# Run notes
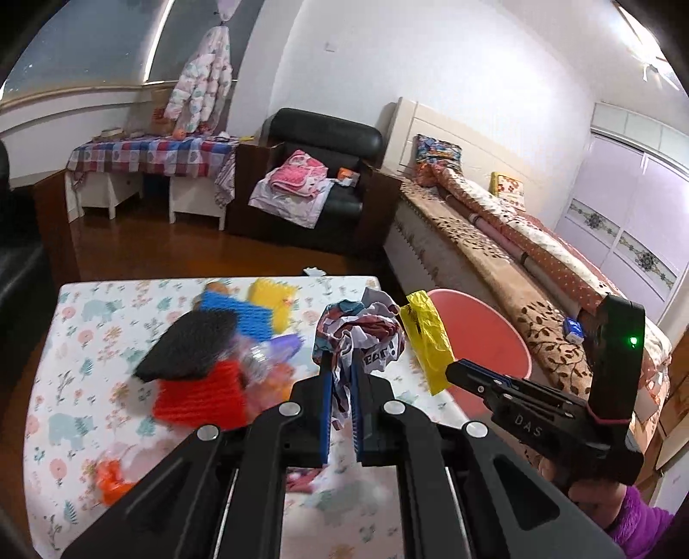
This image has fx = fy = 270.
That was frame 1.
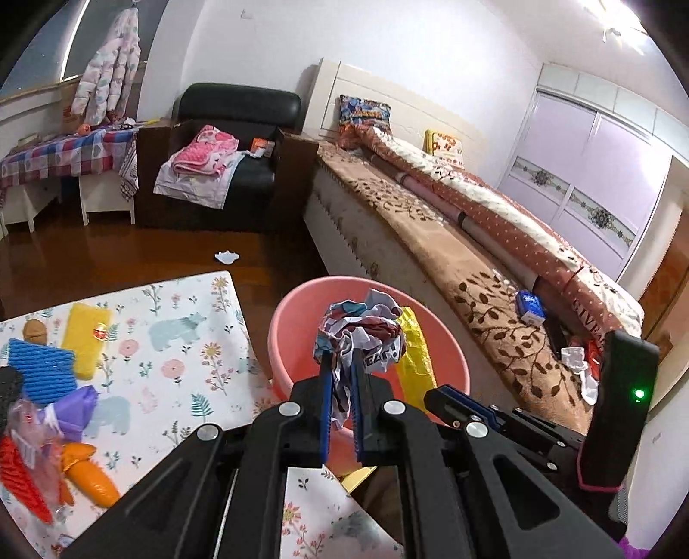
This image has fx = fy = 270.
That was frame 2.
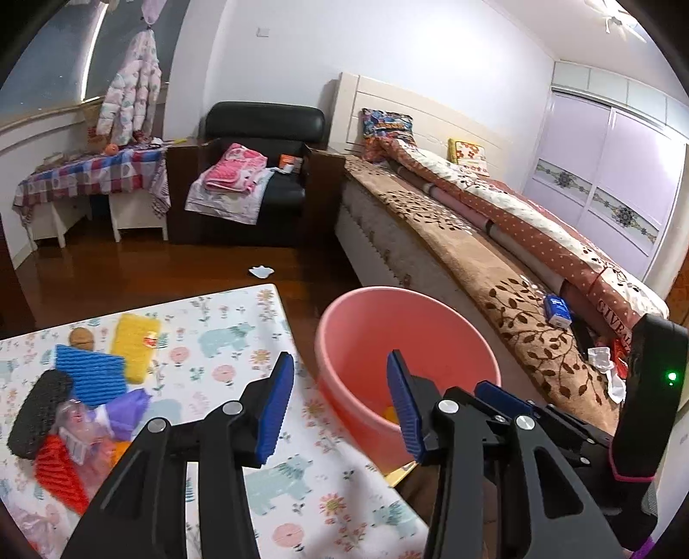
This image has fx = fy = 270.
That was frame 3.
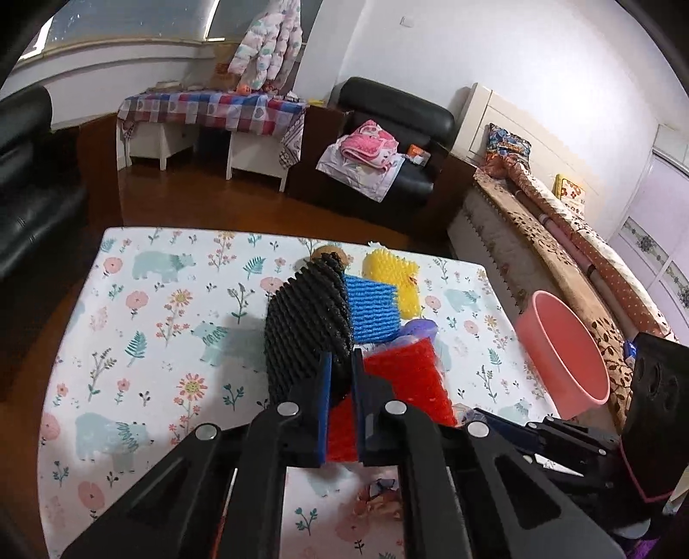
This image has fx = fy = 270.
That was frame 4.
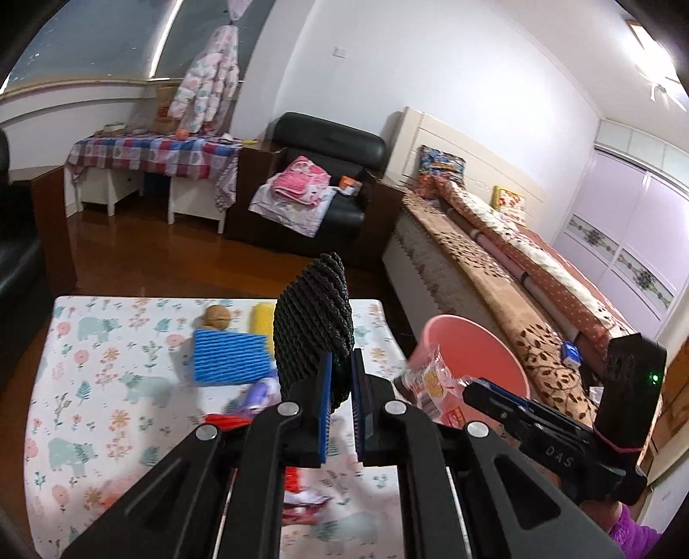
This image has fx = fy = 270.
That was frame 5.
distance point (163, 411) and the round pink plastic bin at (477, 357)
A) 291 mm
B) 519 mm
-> B
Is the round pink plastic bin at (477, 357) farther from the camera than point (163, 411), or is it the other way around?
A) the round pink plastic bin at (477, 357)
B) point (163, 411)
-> A
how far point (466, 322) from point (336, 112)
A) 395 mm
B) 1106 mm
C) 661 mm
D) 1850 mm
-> D
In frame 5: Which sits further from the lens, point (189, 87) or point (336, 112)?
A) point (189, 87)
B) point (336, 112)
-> B
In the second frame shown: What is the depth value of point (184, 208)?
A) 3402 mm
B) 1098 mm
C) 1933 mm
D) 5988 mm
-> B
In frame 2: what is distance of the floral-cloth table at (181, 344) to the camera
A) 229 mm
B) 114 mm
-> A
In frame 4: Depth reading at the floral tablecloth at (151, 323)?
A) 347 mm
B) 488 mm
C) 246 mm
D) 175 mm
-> D
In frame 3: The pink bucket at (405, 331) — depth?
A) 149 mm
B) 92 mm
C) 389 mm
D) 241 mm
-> C
